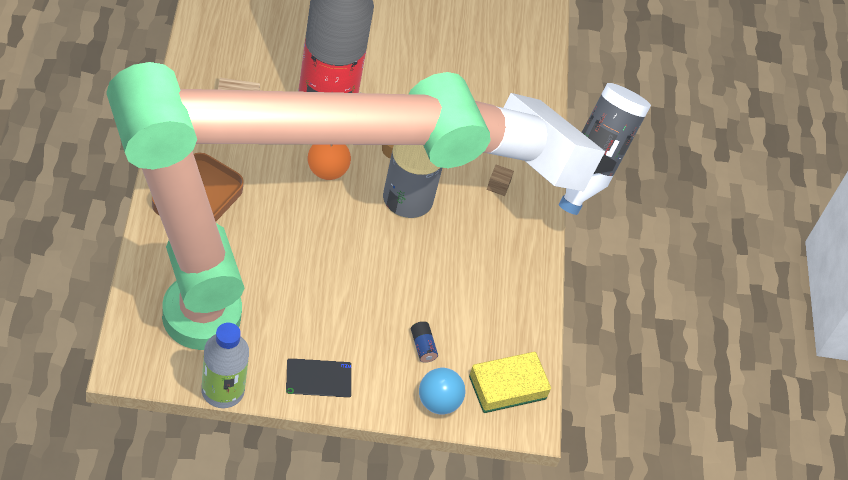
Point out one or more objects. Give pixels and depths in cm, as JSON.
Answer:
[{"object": "sponge", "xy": [509, 382], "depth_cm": 202.9}, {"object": "bottle", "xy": [225, 367], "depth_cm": 189.7}]

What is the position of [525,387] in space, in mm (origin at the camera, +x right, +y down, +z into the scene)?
(134, 195, 2028)

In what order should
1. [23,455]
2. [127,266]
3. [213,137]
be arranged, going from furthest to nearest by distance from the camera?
1. [23,455]
2. [127,266]
3. [213,137]

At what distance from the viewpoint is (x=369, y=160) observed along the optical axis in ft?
7.39

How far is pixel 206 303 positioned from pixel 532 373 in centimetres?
44.3

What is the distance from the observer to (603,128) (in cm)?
201.6

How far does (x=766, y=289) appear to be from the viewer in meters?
3.14

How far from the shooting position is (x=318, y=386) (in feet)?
6.61

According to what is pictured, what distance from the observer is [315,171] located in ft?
7.19

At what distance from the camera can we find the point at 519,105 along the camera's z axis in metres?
1.99

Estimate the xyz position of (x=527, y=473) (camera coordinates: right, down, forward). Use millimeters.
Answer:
(190, 428, 2806)

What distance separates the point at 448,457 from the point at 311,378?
83.2cm

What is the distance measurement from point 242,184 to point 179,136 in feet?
1.69

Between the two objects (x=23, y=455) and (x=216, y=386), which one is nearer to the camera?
(x=216, y=386)

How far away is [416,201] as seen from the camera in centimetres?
216.6

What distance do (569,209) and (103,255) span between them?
1193 mm

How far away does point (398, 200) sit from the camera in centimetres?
217.2

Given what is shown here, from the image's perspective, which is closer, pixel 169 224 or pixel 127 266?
pixel 169 224
